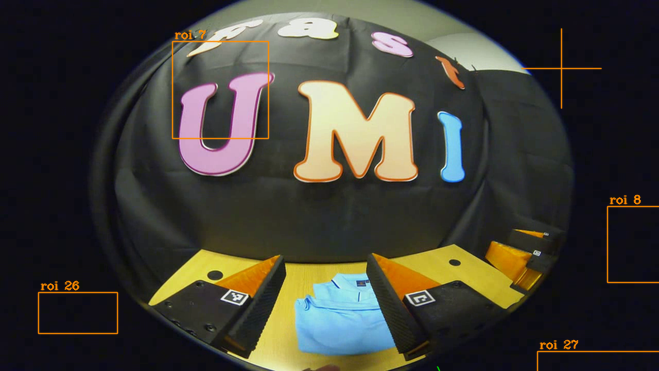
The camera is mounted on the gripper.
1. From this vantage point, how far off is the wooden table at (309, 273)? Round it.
Roughly 17 inches
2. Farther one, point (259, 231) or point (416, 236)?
Point (416, 236)
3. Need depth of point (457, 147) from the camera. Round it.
Roughly 18 inches
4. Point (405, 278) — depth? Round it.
Roughly 4 inches
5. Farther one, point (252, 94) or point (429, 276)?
Point (429, 276)
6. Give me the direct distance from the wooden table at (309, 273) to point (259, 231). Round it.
Roughly 8 inches
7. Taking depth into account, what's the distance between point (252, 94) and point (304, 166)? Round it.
Roughly 10 inches
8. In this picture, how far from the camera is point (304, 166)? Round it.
Roughly 16 inches
